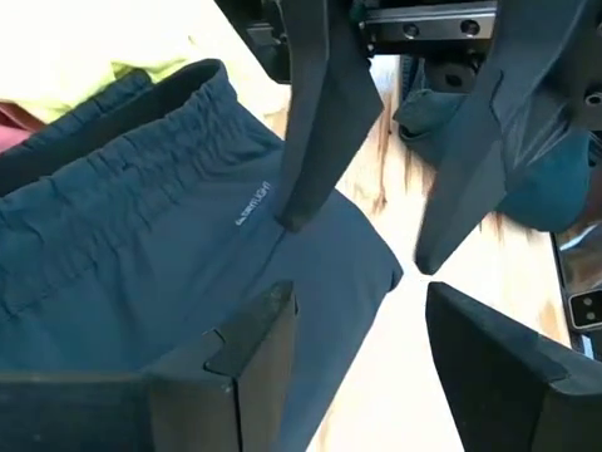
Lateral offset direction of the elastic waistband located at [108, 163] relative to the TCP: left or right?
left
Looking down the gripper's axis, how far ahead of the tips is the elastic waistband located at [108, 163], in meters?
0.112
